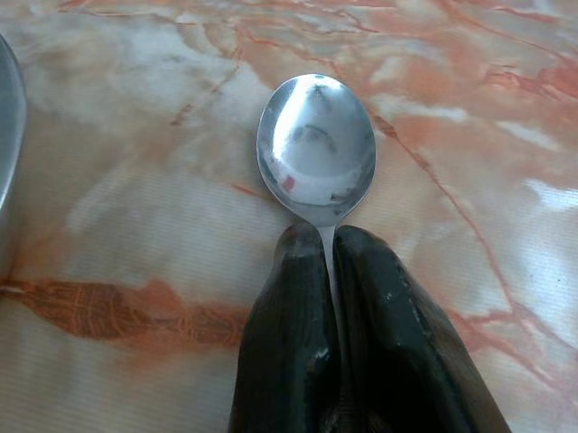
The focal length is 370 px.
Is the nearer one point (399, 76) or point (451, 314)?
point (451, 314)

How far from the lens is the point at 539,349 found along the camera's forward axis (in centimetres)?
8.8

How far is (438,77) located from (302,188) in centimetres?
7.8

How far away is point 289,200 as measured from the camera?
0.385ft

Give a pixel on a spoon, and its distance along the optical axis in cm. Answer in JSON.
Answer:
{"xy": [317, 148], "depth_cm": 12.0}

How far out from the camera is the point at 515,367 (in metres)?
0.09

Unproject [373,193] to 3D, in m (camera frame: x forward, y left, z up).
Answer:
(0.118, -0.027, 0.007)

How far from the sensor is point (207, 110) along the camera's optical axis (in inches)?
5.18

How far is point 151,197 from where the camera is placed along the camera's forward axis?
11.1 cm

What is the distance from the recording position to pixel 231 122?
0.13 m

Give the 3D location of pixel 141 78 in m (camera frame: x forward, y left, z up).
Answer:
(0.142, 0.058, 0.053)

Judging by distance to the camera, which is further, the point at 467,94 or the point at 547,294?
the point at 467,94

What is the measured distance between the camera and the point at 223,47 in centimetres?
15.4

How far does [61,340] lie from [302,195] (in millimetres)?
76

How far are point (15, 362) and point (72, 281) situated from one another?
0.82 inches

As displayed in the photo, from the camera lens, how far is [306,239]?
0.330ft

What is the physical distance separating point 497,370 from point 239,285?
6.5 cm

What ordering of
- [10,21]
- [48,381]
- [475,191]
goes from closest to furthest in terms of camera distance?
[48,381], [475,191], [10,21]
